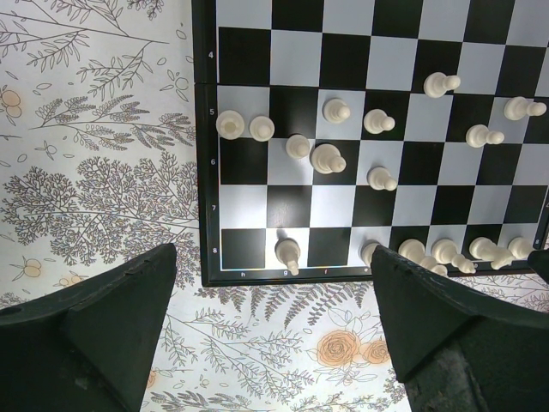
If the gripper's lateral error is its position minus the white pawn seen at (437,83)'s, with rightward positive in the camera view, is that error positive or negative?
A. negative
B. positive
A. negative
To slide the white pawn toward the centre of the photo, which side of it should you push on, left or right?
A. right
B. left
A. right
